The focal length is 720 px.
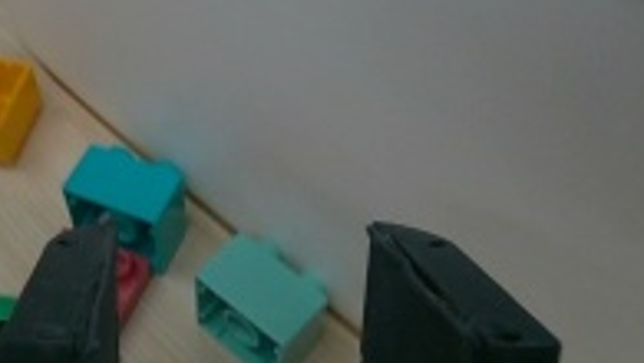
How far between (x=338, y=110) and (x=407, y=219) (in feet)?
0.086

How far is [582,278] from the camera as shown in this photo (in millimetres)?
113

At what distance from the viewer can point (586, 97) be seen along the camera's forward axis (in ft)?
0.365

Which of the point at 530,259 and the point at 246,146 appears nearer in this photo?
the point at 530,259

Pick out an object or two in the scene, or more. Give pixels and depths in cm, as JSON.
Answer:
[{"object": "darker teal brick", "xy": [123, 202], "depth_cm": 20.1}, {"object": "light teal brick", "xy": [265, 308], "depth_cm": 18.6}]

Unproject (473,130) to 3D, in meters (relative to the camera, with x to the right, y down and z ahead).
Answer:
(0.021, -0.007, 0.109)

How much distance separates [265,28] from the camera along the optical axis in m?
0.150

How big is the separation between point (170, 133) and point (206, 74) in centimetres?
4.1

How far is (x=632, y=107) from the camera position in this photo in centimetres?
10.8

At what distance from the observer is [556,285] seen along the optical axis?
120 millimetres

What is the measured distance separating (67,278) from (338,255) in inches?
4.46

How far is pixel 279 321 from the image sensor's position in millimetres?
185

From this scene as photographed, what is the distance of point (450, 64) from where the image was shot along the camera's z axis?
4.07 inches

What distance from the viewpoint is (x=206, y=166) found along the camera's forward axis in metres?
0.207

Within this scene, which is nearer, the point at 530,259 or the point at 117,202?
the point at 530,259

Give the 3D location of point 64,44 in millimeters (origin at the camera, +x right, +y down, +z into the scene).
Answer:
(-86, -46, 231)

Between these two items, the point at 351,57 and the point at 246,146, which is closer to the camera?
the point at 351,57
